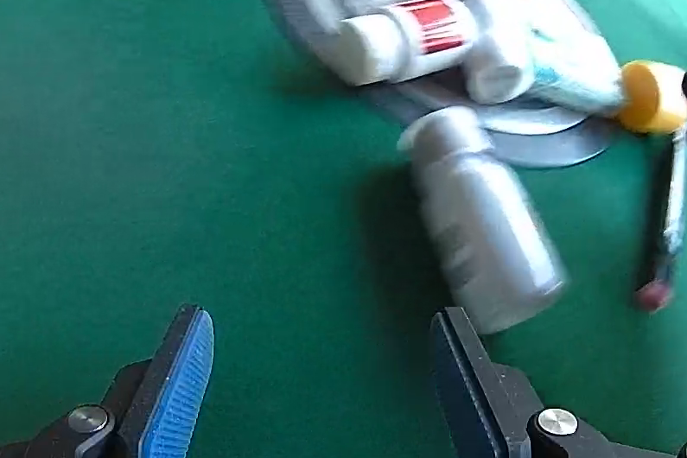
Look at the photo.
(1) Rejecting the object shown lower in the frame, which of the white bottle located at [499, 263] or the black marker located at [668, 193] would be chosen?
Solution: the black marker
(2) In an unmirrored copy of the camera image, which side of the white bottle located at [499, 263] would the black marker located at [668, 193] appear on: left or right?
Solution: right
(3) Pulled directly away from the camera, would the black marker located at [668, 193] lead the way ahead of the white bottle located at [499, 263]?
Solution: yes
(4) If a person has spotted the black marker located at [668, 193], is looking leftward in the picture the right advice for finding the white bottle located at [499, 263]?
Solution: yes
